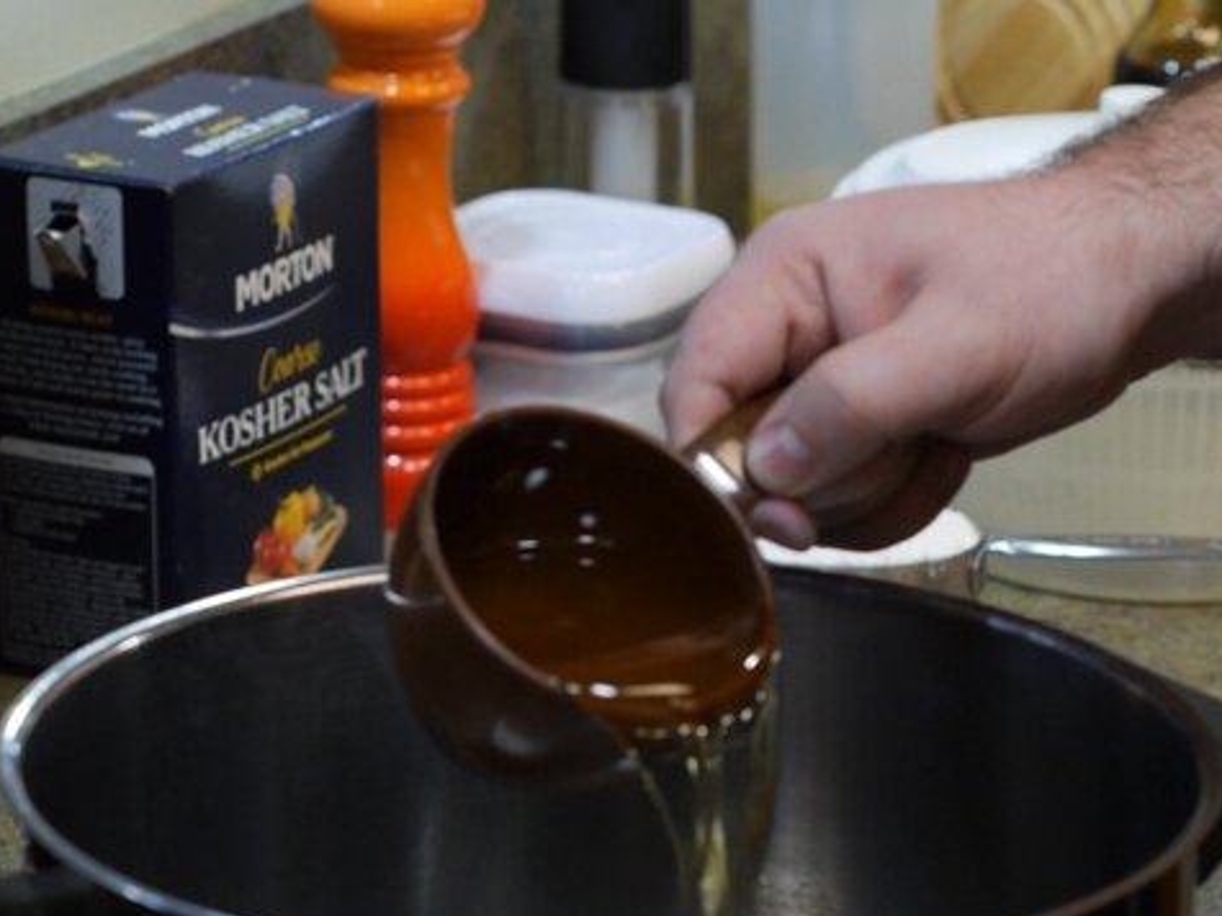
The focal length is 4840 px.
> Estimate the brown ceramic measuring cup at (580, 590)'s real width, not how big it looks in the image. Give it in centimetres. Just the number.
9.2
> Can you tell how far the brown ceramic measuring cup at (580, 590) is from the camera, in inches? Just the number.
49.1
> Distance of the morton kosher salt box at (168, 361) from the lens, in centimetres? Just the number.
145.8
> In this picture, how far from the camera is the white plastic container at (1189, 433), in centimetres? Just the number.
164.5
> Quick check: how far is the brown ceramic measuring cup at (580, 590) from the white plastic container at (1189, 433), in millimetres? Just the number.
448
